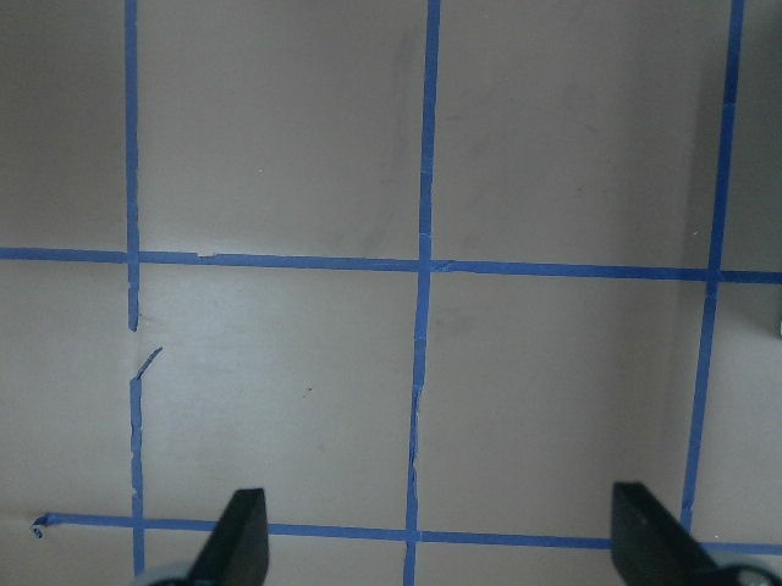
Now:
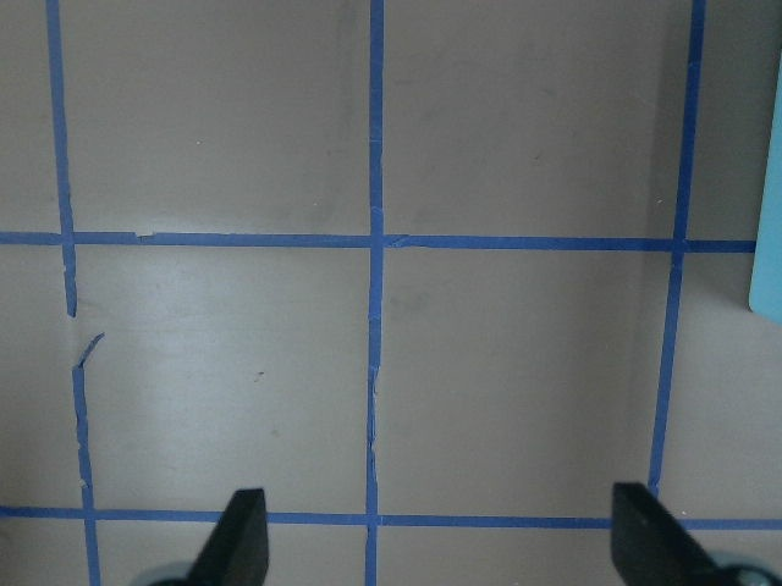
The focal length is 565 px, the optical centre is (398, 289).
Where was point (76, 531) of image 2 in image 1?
[124, 539]
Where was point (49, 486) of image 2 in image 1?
[101, 494]
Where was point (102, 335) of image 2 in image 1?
[160, 349]
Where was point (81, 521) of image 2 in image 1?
[130, 530]
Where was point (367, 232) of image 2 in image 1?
[415, 257]
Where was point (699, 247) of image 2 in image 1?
[733, 277]
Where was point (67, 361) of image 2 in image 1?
[126, 373]
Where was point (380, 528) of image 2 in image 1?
[419, 544]
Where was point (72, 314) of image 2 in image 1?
[133, 328]
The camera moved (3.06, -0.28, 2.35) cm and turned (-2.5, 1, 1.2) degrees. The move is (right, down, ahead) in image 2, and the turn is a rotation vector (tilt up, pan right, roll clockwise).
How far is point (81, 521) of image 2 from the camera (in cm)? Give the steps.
In image 1: (130, 530)
Lens distortion: small
Corrected for the turn = (130, 530) rotated by (2.5, -1, -1.2) degrees = (128, 509)
Parallax in x = 128 - 81 = 47 px
Pixels from centre = 128 - 398 = -270 px
Depth = (focal length * move right - pixels from centre * move ahead) / parallax = (565 * 3.06 - (-270) * 2.35) / 47 = (1728.9 - (-634.5)) / 47 = 2363.4 / 47 = 50.3 cm
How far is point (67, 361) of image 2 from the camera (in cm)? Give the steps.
In image 1: (126, 373)
Lens distortion: small
Corrected for the turn = (126, 373) rotated by (2.5, -1, -1.2) degrees = (117, 354)
Parallax in x = 117 - 67 = 50 px
Pixels from centre = 117 - 398 = -281 px
Depth = (focal length * move right - pixels from centre * move ahead) / parallax = (565 * 3.06 - (-281) * 2.35) / 50 = (1728.9 - (-660.35)) / 50 = 2389.25 / 50 = 47.8 cm
